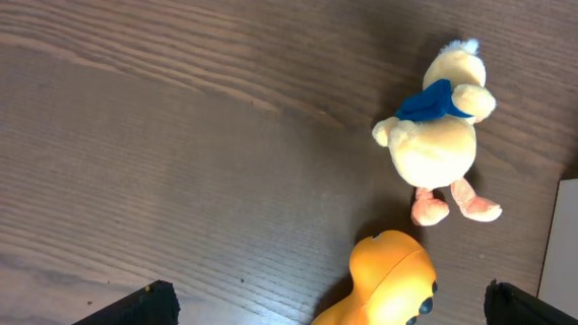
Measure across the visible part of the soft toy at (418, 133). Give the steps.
Real size: about 7.9 cm
Edge pixels: (374, 137), (473, 130)
Size in the image = sqrt((473 - 374)^2 + (137 - 130)^2) = 99 px
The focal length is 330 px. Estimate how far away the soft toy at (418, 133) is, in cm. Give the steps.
Depth = focal length * real size / size in the image = 330 * 7.9 / 99 = 26.3 cm
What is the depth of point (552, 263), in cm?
28.8
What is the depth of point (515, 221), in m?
0.297
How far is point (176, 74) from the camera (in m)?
0.307
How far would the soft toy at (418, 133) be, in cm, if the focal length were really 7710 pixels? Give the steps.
Depth = focal length * real size / size in the image = 7710 * 7.9 / 99 = 615.2 cm
